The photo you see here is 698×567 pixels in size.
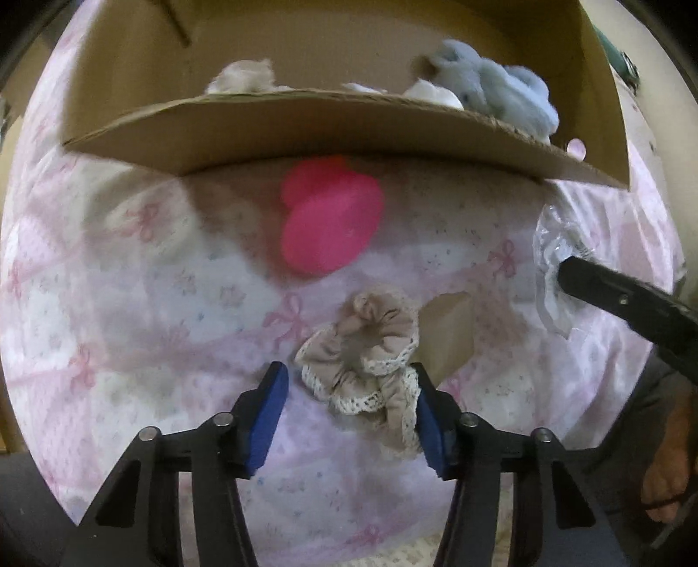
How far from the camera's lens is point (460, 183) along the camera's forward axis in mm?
131

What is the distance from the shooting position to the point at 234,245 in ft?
0.35

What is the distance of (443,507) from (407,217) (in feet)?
0.53

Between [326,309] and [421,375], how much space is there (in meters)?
0.05

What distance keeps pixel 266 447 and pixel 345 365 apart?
0.164ft

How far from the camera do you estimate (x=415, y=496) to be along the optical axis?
10.7 cm

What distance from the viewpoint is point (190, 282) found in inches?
3.99

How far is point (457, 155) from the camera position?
0.371ft

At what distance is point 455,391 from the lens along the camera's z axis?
4.99 inches

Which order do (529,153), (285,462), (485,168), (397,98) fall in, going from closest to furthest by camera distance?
(397,98) < (529,153) < (285,462) < (485,168)

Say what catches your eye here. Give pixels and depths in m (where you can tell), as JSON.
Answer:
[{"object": "brown card tag", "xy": [449, 336], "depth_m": 0.115}, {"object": "beige lace-trimmed scrunchie", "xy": [362, 358]}]

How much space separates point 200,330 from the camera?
0.338ft

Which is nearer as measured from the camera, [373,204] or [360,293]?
[373,204]

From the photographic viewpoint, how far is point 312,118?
62 mm

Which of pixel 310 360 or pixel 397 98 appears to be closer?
pixel 397 98

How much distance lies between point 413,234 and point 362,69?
0.11 meters

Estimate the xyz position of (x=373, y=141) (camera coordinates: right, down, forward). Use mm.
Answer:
(11, -61, 92)

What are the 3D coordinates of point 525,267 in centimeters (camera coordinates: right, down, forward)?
(11.1, -1.8, 14.0)
